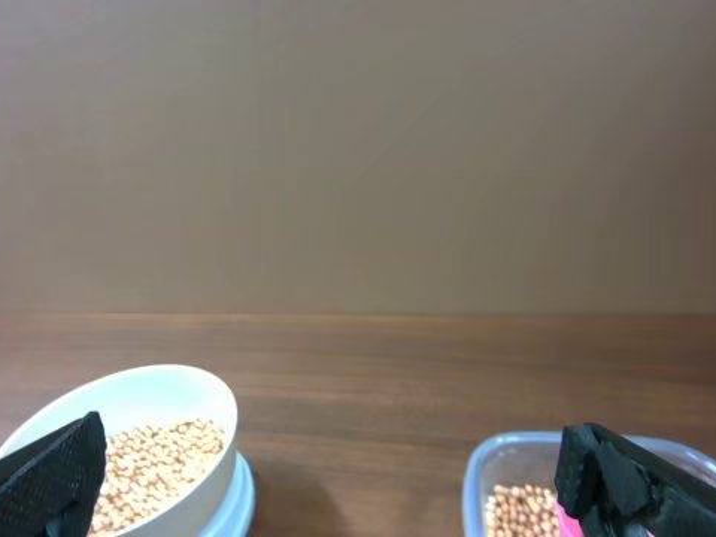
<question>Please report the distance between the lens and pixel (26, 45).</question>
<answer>57.1 centimetres</answer>
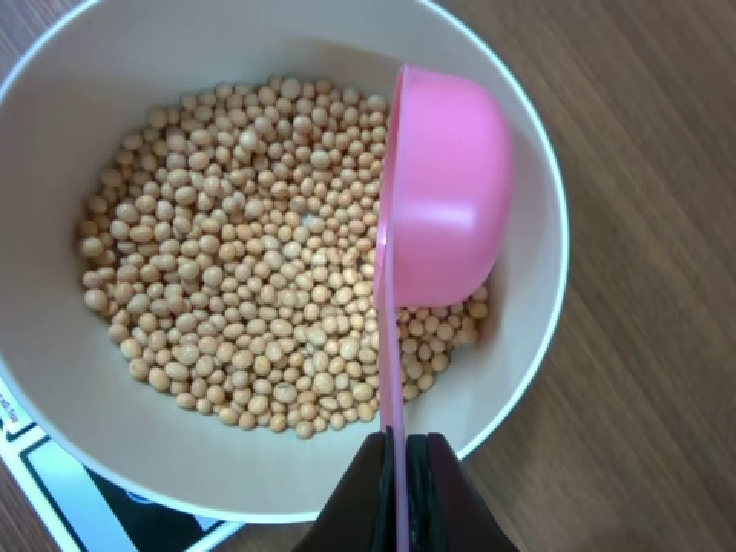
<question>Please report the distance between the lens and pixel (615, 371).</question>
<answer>25.7 centimetres</answer>
